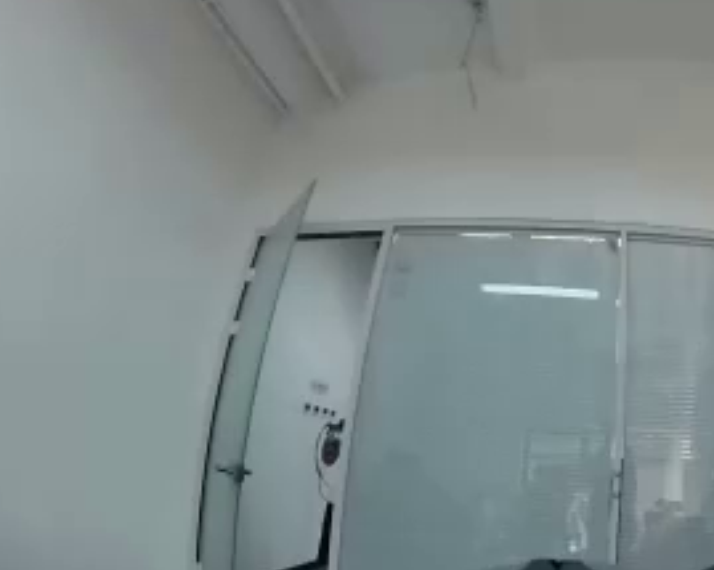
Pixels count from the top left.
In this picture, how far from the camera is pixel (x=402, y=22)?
2.46 m
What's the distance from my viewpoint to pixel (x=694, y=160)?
1.58 m
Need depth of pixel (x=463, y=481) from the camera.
1.49 m
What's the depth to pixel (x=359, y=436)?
1.81 m
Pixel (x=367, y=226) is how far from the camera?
2.28 m
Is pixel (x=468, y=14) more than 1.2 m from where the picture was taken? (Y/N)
Y
